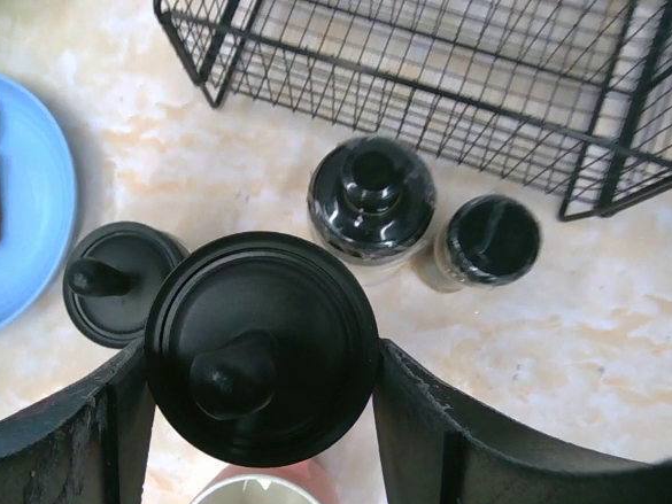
Sweeping the black-lidded jar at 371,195 away from the black cap at 263,343 means moving it which way in the image, right or left? Answer: Right.
From the camera's view, which side of the black cap at 263,343 should I push, left or right, to slide it toward the black-lidded jar? Answer: Left.
